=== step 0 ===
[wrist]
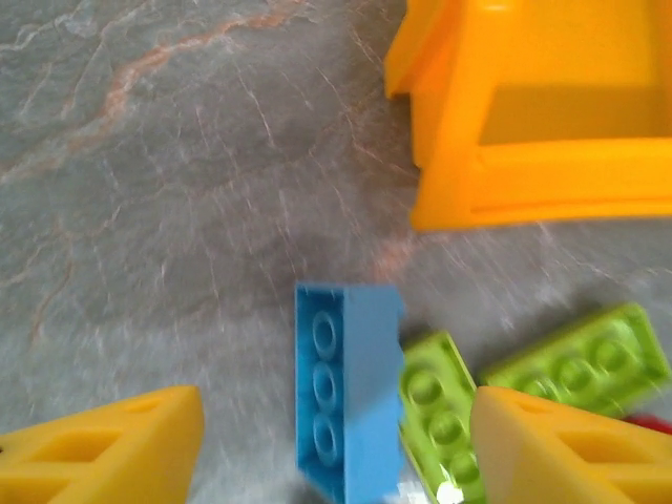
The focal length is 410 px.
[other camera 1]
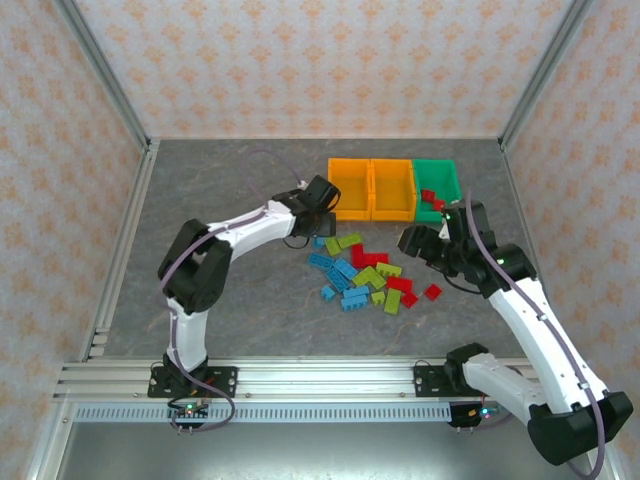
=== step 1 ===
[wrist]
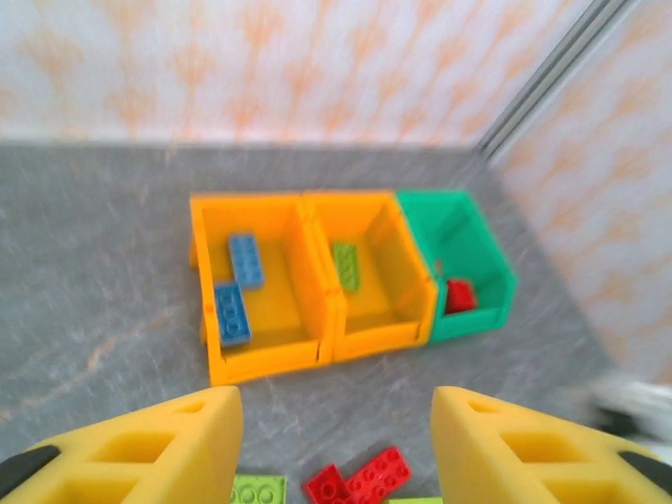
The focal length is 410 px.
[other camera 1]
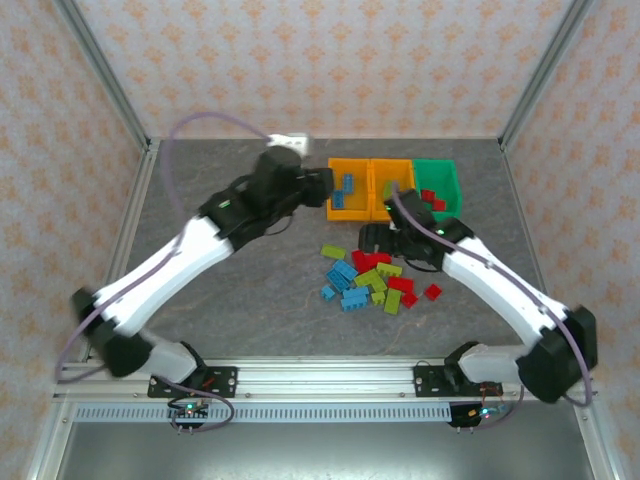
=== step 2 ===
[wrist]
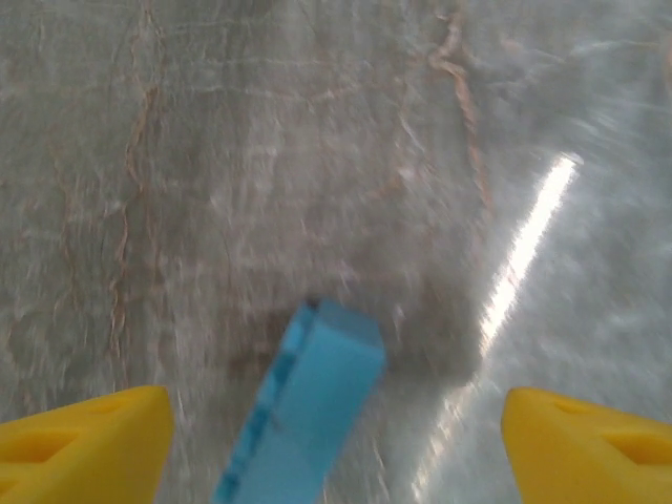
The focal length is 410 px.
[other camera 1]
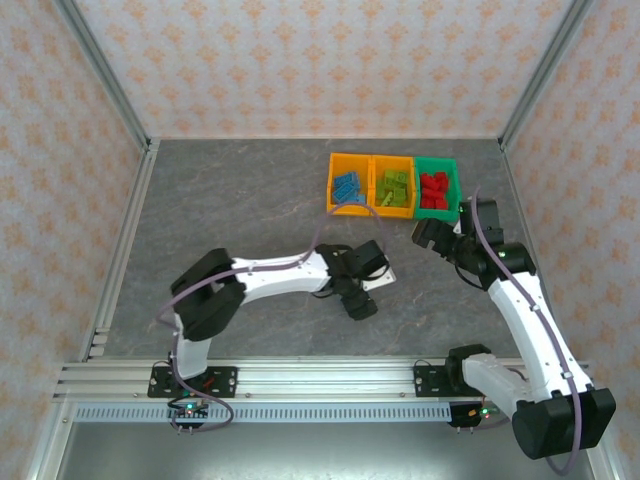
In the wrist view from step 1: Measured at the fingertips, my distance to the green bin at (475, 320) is 44.0 centimetres.
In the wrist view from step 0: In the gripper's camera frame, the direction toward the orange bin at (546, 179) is up.
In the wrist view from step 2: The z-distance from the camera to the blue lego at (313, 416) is 10.1 centimetres.
